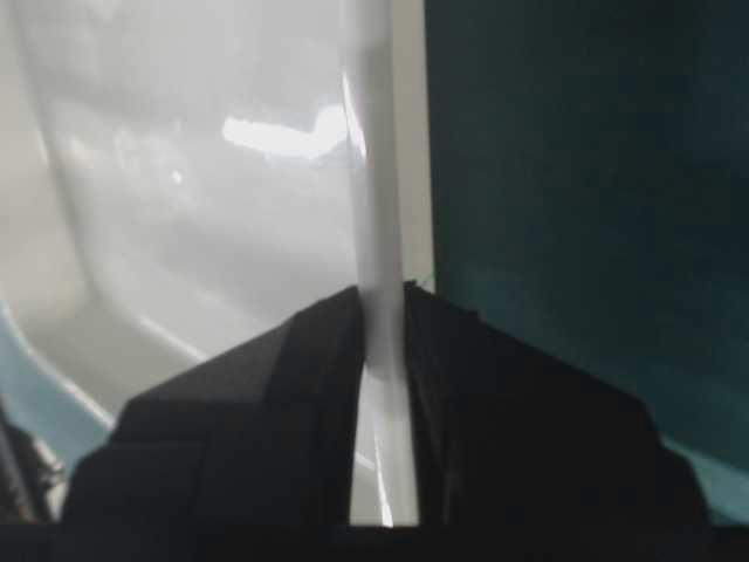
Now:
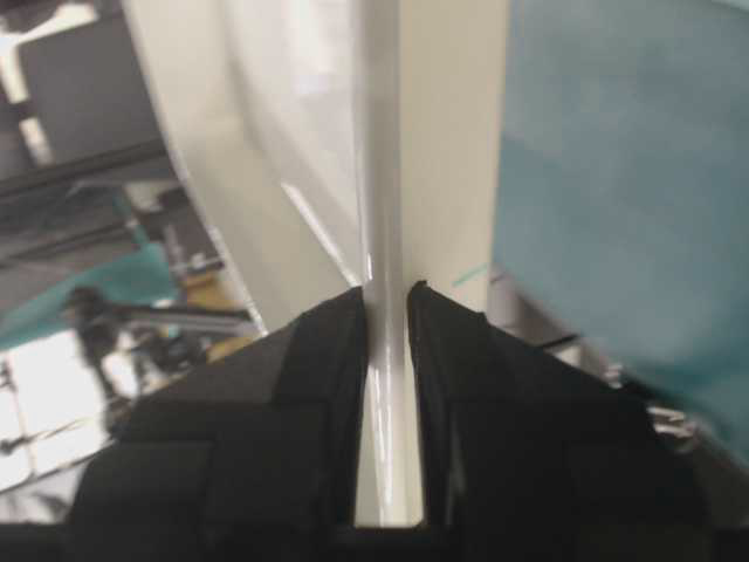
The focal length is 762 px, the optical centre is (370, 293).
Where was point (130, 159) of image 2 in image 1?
out of view
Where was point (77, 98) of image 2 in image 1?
out of view
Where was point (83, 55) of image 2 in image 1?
out of view
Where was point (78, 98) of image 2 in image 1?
out of view
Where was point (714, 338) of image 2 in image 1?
out of view
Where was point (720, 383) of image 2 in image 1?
out of view
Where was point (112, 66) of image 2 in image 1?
out of view
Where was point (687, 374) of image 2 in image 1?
out of view
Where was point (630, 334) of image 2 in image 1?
out of view
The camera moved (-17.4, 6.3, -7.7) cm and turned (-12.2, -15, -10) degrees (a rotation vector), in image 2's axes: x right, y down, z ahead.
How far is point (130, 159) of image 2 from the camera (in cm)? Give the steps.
Match in image 1: out of view, so can't triangulate
Depth by eye ≈ 110.4 cm
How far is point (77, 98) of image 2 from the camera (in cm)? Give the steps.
Match in image 1: out of view, so can't triangulate
Depth by eye ≈ 212.4 cm
